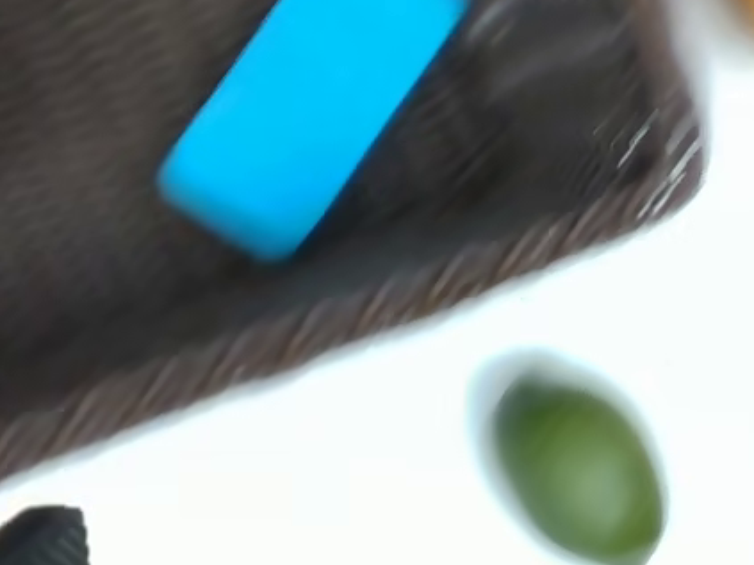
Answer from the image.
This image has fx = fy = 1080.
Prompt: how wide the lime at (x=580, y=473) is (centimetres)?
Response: 4.8 centimetres

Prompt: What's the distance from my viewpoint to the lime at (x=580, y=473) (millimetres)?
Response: 348 millimetres

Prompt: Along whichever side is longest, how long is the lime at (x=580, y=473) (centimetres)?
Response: 7.3 centimetres

